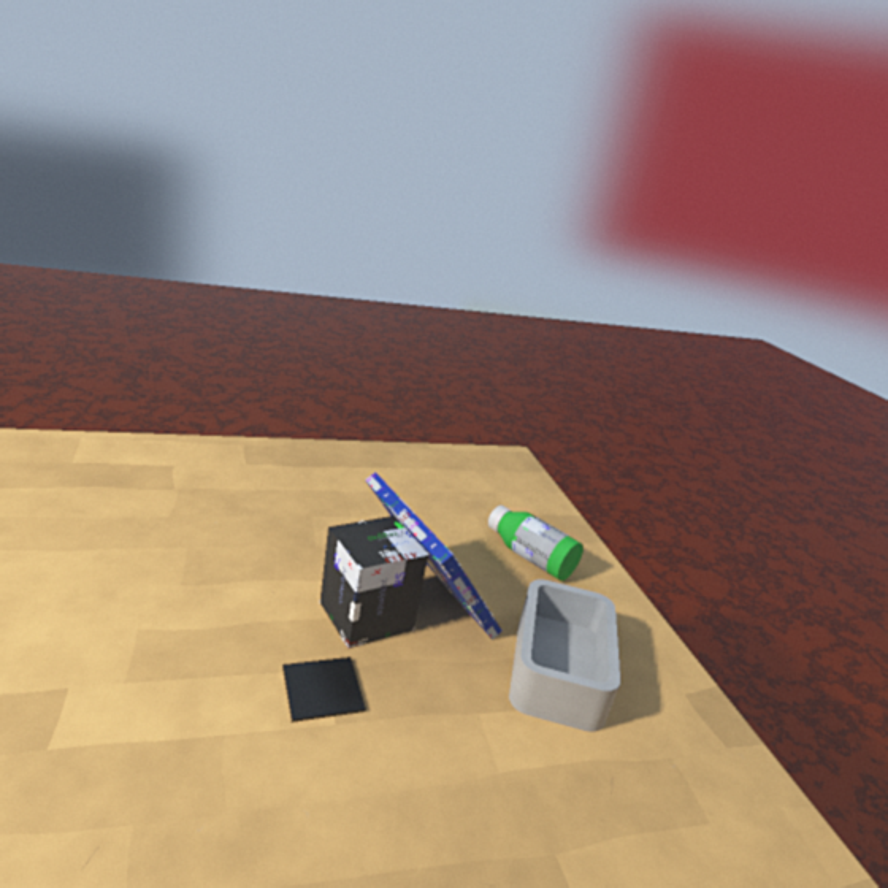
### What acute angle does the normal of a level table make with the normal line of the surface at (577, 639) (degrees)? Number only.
0

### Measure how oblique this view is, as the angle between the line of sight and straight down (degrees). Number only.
65

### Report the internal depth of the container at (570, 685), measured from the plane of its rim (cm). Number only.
4

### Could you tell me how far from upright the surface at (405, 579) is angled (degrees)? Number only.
0

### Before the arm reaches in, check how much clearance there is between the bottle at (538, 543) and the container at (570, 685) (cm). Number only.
6

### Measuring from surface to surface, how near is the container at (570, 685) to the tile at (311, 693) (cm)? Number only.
12

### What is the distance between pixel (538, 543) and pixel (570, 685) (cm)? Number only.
21

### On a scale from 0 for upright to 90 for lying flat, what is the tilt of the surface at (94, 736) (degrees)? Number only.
90

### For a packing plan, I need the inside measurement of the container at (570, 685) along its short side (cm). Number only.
6

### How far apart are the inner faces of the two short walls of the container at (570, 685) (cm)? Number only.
11

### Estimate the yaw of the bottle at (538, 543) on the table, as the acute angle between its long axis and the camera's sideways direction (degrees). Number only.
43

